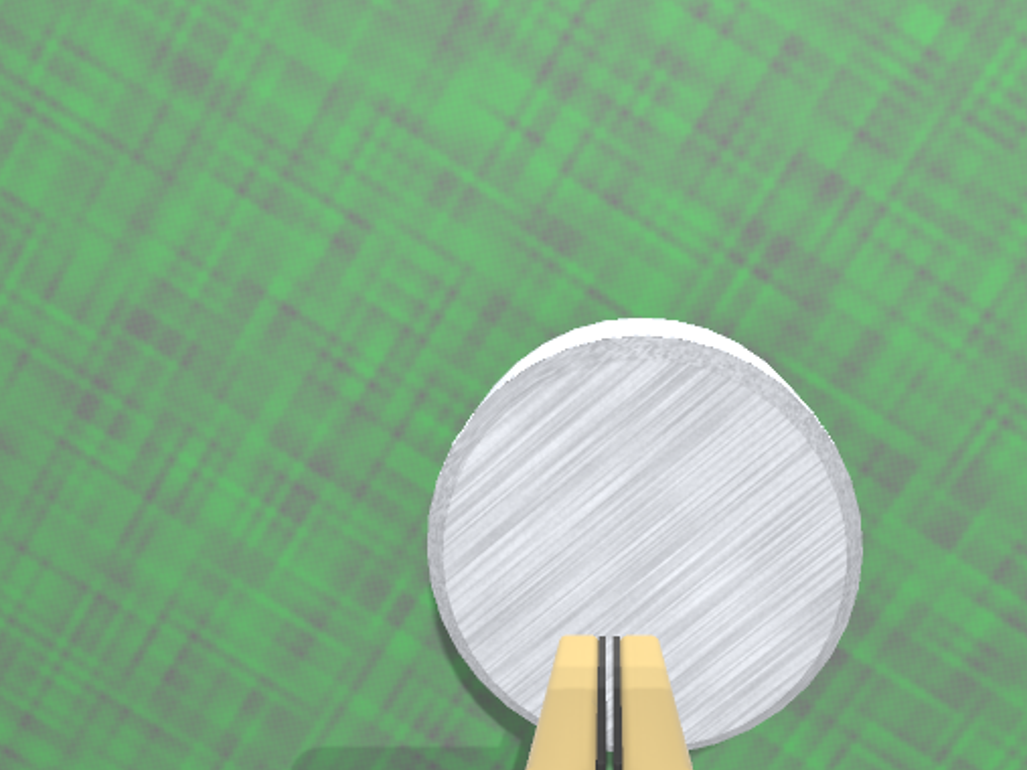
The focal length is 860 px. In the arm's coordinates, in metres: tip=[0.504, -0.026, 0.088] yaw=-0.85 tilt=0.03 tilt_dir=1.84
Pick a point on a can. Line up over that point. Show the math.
Can: at (647, 523)
Where the gripper would land: (616, 524)
Offset right in the image ≈ 0.006 m
Offset up in the image ≈ 0.000 m
Image right, in the arm's axes = (cos(yaw), sin(yaw)) = (cos(-0.85), sin(-0.85)) = (0.660, -0.751)
Image up, in the arm's axes = (-sin(yaw), cos(yaw)) = (0.751, 0.660)
Move = offset right · image right + offset up · image up = 0.006 · (0.660, -0.751) + 0.000 · (0.751, 0.660) = (0.004, -0.005) m
New position = tip + move = (0.504, -0.026) + (0.004, -0.005) = (0.508, -0.031) m
Distance to move = √(0.004² + (-0.005)²) = 0.006 m
Lined up before moving (within 0.02 m)? 0.006 < 0.02, so yes
